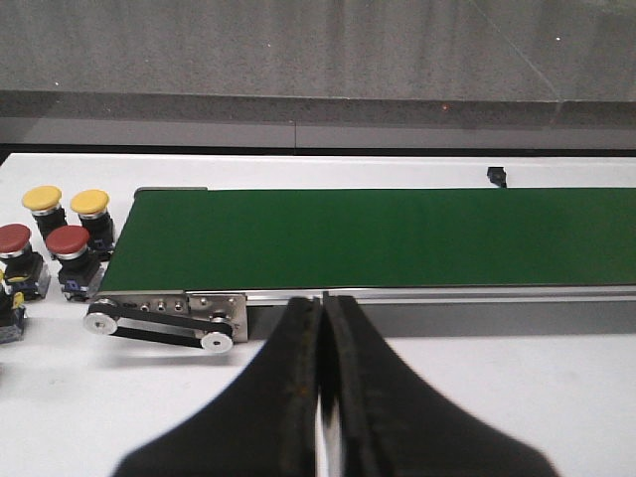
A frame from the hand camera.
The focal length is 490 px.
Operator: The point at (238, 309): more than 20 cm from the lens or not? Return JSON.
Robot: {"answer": true}
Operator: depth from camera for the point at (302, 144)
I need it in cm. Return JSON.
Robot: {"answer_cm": 72.8}
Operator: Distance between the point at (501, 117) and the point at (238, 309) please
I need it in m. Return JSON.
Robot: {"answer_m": 0.476}
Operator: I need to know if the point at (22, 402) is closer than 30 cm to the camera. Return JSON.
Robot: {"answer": false}
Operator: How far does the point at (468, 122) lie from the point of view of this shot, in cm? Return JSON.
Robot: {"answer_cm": 70.3}
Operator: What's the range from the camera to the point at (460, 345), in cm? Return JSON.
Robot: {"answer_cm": 47.9}
